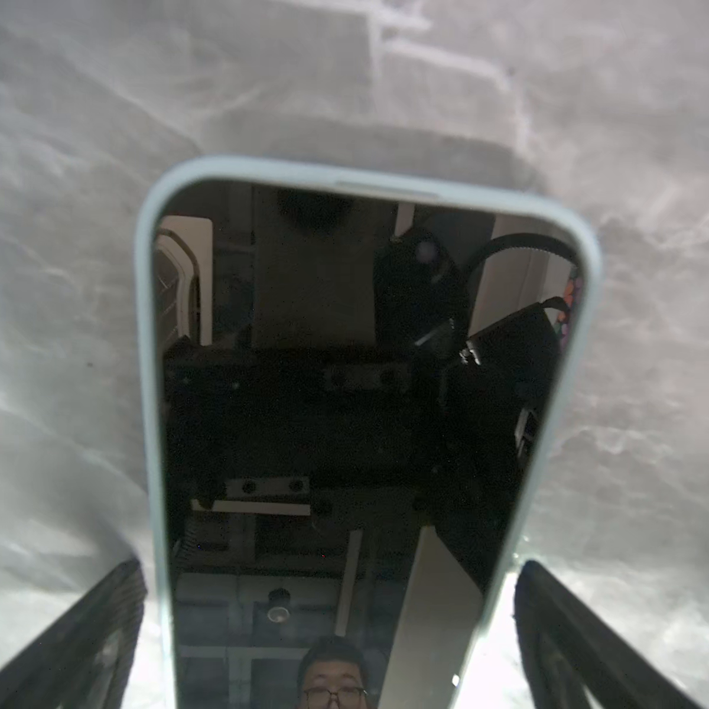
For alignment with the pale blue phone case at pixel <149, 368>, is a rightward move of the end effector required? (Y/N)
N
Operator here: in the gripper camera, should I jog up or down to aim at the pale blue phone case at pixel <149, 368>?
up
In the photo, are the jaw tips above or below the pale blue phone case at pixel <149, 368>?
below
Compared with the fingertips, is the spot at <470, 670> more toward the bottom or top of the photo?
bottom
